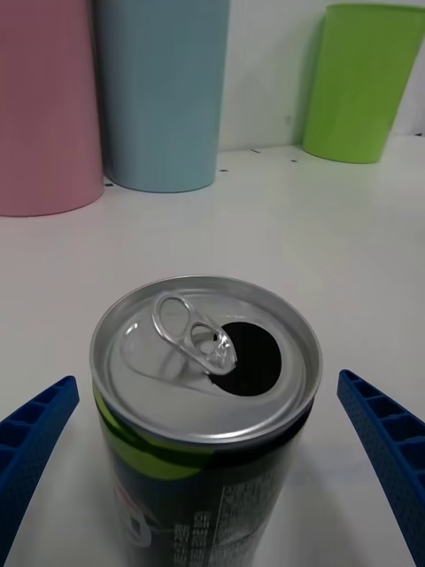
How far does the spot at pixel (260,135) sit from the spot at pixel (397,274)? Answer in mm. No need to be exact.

~447 millimeters

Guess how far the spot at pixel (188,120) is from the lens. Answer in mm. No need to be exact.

It's 399 millimeters away.

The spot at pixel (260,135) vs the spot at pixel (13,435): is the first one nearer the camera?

No.

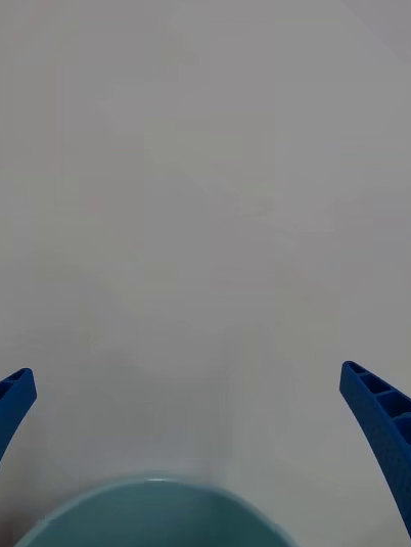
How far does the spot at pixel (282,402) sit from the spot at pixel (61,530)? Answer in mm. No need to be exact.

~155 millimeters

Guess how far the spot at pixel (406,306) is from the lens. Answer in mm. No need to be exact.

It's 282 millimeters away.

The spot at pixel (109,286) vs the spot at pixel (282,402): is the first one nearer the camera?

Yes.

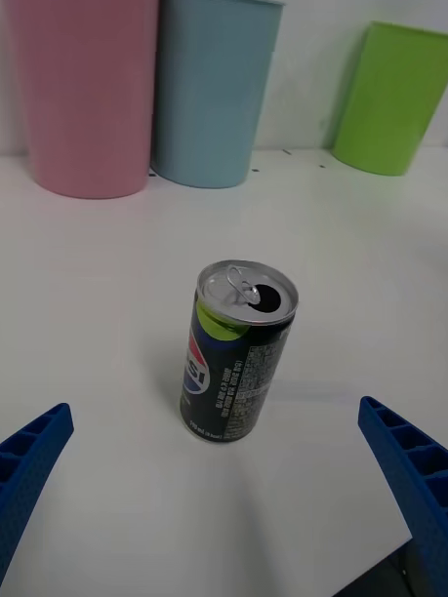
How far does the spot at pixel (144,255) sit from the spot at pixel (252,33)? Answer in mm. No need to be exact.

~288 millimeters

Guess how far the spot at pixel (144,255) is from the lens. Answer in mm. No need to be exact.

It's 391 millimeters away.

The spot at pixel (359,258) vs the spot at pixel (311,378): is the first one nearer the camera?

No.

